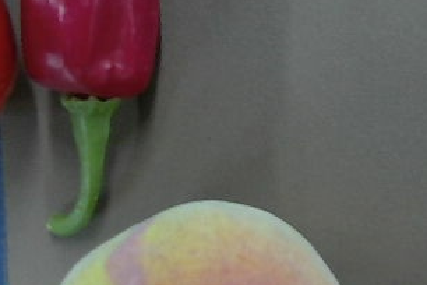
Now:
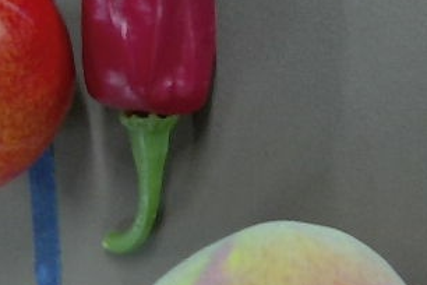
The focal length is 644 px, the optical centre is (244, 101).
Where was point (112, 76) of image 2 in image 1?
[50, 58]
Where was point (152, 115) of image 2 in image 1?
[92, 97]
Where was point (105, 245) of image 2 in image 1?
[49, 227]
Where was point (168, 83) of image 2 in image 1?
[106, 65]
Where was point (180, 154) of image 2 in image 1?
[125, 138]
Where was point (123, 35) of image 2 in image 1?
[60, 17]
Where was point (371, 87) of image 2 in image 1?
[312, 73]
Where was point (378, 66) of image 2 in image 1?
[319, 53]
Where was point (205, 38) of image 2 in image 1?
[146, 22]
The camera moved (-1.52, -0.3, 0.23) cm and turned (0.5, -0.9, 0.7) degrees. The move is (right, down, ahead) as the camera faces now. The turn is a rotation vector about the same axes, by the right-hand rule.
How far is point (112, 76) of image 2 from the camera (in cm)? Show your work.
Match in image 1: (50, 58)
Lens distortion: small
With the camera's turn undone = (50, 58) rotated by (-0.5, 0.9, -0.7) degrees = (61, 66)
Parallax in x = 61 - 112 = -51 px
Pixels from centre = 61 - 244 = -183 px
Depth = (focal length * move right - pixels from centre * move ahead) / parallax = (644 * (-1.52) - (-183) * 0.23) / (-51) = (-978.88 - (-42.09)) / (-51) = -936.79 / (-51) = 18.4 cm
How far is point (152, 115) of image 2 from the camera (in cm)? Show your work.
Match in image 1: (92, 97)
Lens distortion: small
With the camera's turn undone = (92, 97) rotated by (-0.5, 0.9, -0.7) degrees = (103, 104)
Parallax in x = 103 - 152 = -49 px
Pixels from centre = 103 - 244 = -141 px
Depth = (focal length * move right - pixels from centre * move ahead) / parallax = (644 * (-1.52) - (-141) * 0.23) / (-49) = (-978.88 - (-32.43)) / (-49) = -946.45 / (-49) = 19.3 cm
